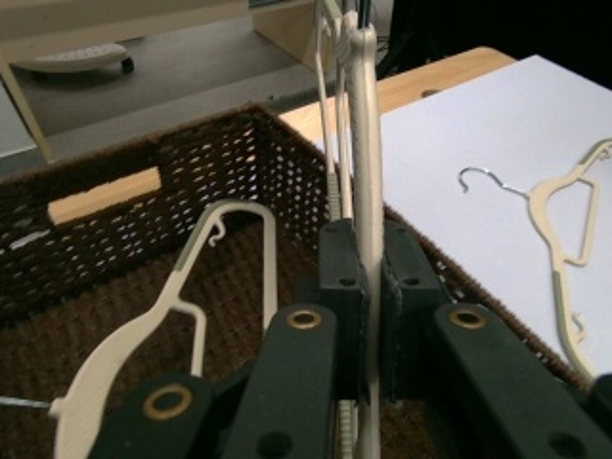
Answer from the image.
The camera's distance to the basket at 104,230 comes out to 33 centimetres.
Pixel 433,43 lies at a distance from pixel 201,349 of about 158 centimetres.
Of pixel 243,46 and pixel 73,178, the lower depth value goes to pixel 73,178.
